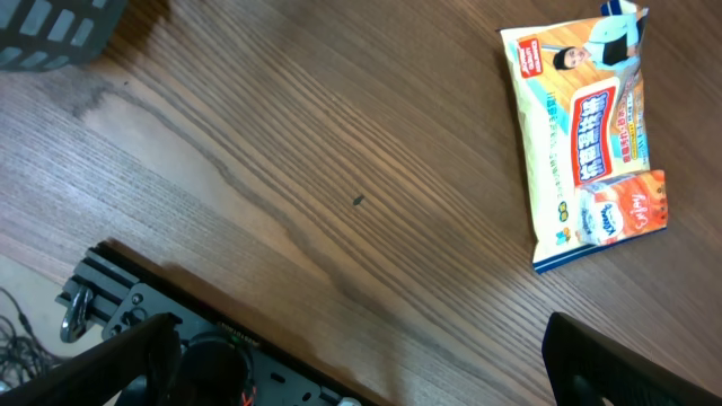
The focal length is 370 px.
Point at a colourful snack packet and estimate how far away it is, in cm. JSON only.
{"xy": [623, 202], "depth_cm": 31.5}
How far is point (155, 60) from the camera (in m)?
0.307
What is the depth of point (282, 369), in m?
0.343
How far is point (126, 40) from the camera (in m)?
0.302
